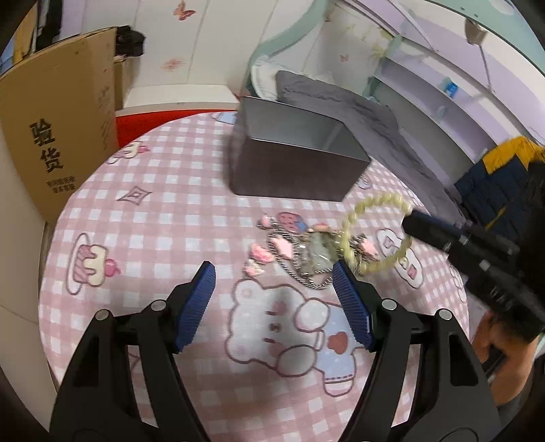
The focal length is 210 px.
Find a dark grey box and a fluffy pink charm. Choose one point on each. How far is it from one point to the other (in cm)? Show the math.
Dark grey box: at (284, 151), depth ≈ 17.5 cm
Fluffy pink charm: at (262, 255), depth ≈ 16.8 cm
Offset across the image ≈ 8.9 cm
Depth offset = 17.5 - 16.8 = 0.7 cm
Distance = √(offset across the image² + depth offset²) = √(8.9² + 0.7²) = 8.9 cm
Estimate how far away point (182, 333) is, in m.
0.064
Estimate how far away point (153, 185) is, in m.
0.180
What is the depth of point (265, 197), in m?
0.218
